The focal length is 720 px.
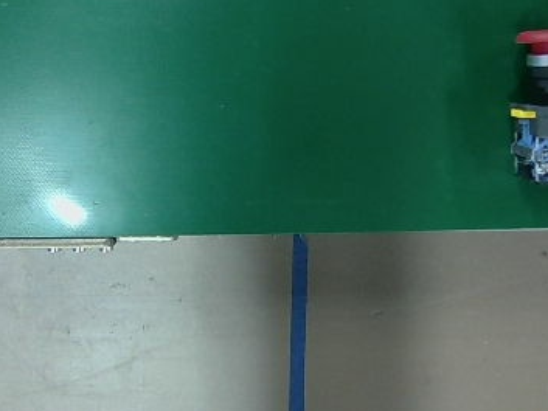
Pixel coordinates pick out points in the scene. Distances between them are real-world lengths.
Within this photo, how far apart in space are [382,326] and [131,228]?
0.615 feet

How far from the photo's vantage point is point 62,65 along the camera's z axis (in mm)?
373

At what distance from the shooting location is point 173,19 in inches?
14.69

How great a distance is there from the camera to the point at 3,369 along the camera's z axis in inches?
18.46

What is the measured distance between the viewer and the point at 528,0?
0.383m

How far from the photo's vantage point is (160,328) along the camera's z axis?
0.471m

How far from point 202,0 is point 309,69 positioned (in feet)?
0.218

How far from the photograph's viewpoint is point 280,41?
0.379 metres

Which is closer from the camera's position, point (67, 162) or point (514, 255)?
point (67, 162)

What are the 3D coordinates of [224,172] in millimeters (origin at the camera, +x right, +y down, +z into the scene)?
(-27, -18, 388)

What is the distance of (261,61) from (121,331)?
20.5 centimetres

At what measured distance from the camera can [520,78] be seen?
0.389 m

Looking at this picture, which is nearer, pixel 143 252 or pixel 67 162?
pixel 67 162

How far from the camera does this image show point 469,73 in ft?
1.271

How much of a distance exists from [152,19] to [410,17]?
136 millimetres

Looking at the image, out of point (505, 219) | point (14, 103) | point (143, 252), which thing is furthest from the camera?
point (143, 252)

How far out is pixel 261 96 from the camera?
1.256 feet

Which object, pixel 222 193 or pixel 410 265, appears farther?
pixel 410 265

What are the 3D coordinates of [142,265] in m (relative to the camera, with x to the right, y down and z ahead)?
(-0.085, 0.039, 0.464)

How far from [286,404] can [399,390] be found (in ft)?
0.251

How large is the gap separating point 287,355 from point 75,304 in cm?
14.3

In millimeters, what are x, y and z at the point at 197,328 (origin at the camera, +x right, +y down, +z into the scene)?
(-50, 80, 473)

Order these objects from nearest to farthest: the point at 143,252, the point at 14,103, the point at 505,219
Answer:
the point at 14,103, the point at 505,219, the point at 143,252
